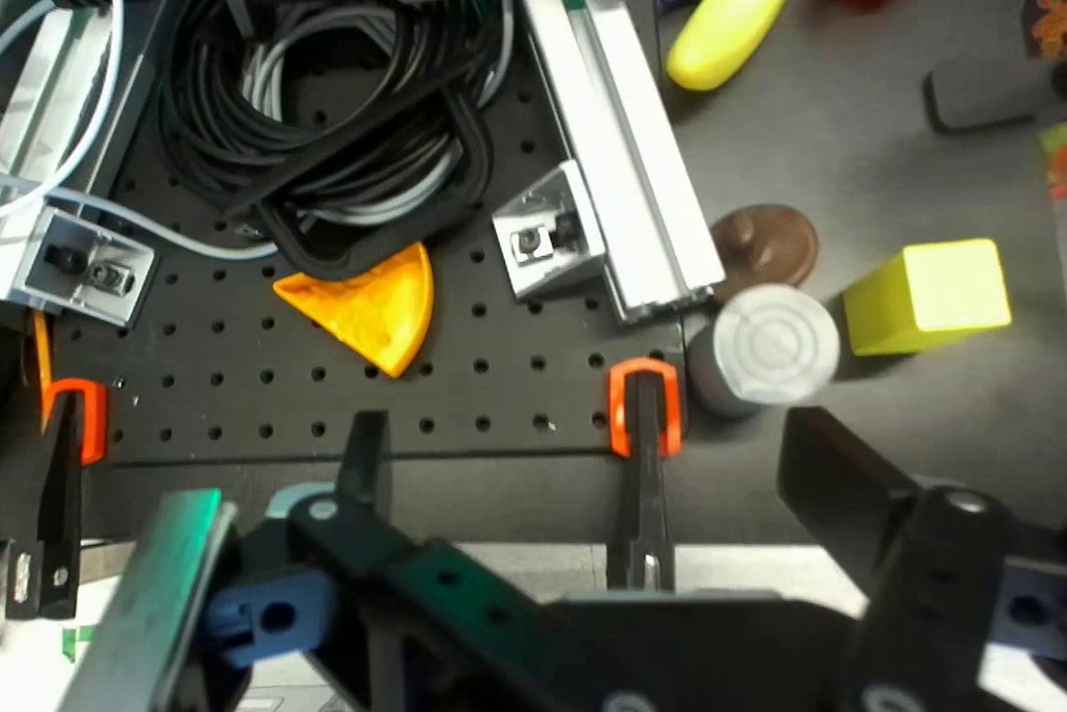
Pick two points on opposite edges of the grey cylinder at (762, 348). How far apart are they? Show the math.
Actual span ≈ 4.3 cm
Edges: (749, 288), (775, 406)
Apparent span = √((775 - 749)² + (406 - 288)²) = 121 px
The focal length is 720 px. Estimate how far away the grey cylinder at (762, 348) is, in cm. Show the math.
Depth = focal length · actual span / apparent span = 720 · 4.3 / 121 = 25.6 cm
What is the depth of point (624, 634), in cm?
8.8
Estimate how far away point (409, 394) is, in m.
0.326
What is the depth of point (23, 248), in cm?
32.3
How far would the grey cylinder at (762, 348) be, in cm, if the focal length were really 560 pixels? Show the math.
Depth = focal length · actual span / apparent span = 560 · 4.3 / 121 = 19.9 cm
